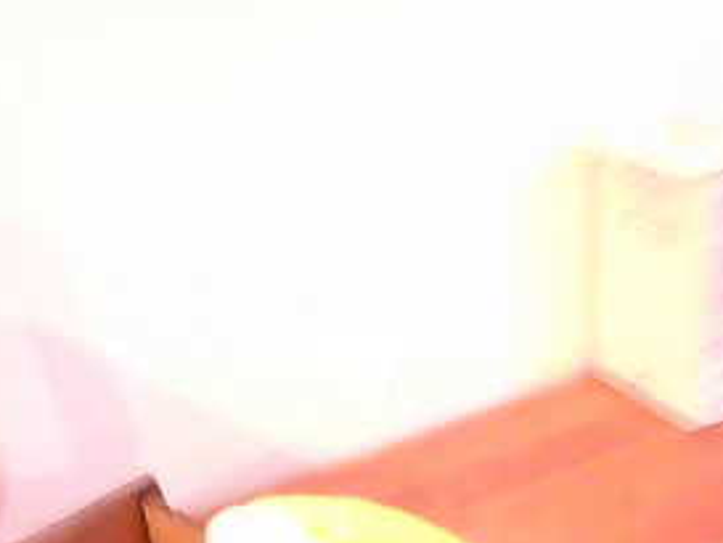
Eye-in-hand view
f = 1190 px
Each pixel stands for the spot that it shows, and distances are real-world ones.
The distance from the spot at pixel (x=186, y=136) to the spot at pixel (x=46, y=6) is 3.4 inches.
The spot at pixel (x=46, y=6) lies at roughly 20.7 inches from the camera.
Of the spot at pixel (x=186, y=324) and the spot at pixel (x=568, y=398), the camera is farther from the spot at pixel (x=568, y=398).
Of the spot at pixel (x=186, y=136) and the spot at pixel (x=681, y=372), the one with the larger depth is the spot at pixel (x=681, y=372).
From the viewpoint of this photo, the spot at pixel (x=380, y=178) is 24.9 inches away.
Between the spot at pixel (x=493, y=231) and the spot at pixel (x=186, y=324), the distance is 7.3 inches.
